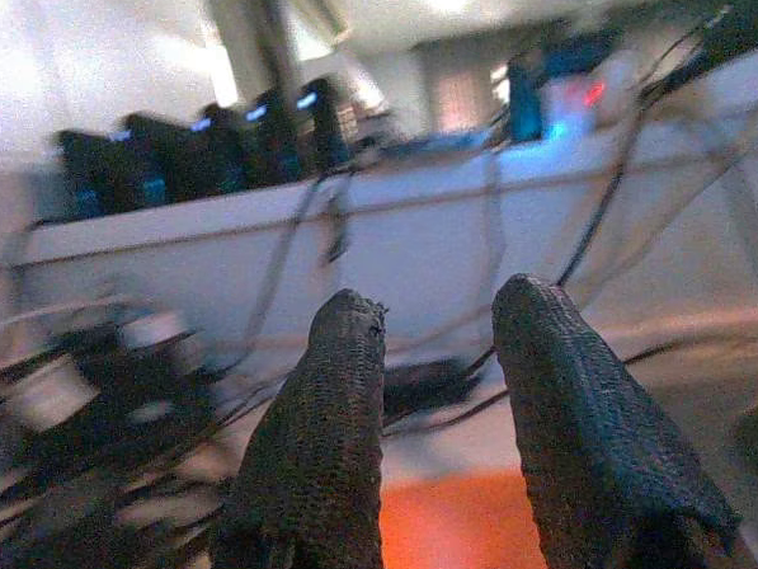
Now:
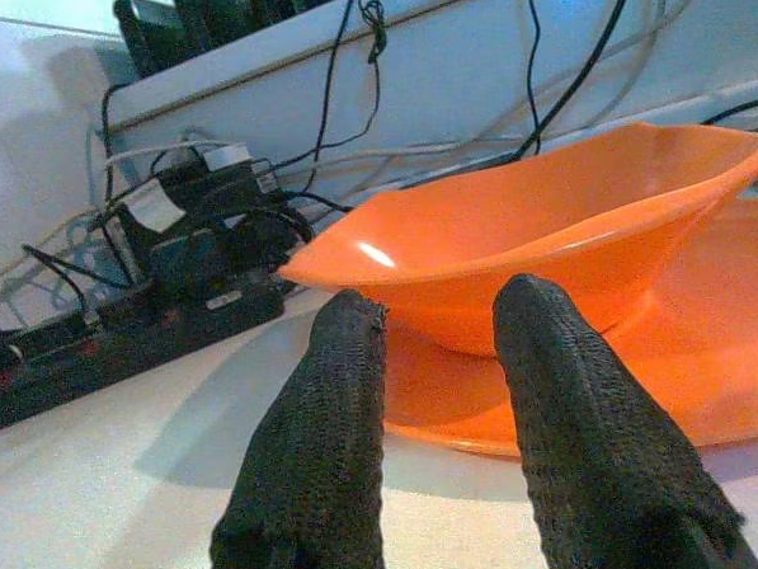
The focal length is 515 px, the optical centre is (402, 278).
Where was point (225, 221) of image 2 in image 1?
[140, 407]
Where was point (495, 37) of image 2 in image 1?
[458, 243]
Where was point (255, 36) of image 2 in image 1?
[208, 203]
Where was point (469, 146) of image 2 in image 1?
[421, 343]
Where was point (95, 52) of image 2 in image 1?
[24, 180]
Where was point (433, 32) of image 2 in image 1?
[396, 228]
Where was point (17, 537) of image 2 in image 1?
out of view
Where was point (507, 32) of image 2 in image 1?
[470, 241]
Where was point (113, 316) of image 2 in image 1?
out of view
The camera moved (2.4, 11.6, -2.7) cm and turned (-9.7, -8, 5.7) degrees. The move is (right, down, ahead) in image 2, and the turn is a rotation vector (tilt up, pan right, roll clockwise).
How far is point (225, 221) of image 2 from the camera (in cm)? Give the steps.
Same point in image 1: (140, 407)
Lens distortion: small
Without the rotation = (140, 407) rotated by (9.7, 8, -5.7) degrees = (240, 332)
Parallax in y = 332 - 221 = 111 px
Pixels from centre = 332 - 278 = 54 px
Depth = (focal length * move down - pixels from centre * move ahead) / parallax = (515 * 11.6 - 54 * (-2.7)) / 111 = (5974 - (-145.8)) / 111 = 6119.8 / 111 = 55.1 cm
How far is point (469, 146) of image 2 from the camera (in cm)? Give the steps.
Same point in image 1: (421, 343)
Lens distortion: small
Without the rotation = (421, 343) rotated by (9.7, 8, -5.7) degrees = (496, 250)
Parallax in y = 250 - 146 = 104 px
Pixels from centre = 250 - 278 = -28 px
Depth = (focal length * move down - pixels from centre * move ahead) / parallax = (515 * 11.6 - (-28) * (-2.7)) / 104 = (5974 - 75.6) / 104 = 5898.4 / 104 = 56.7 cm
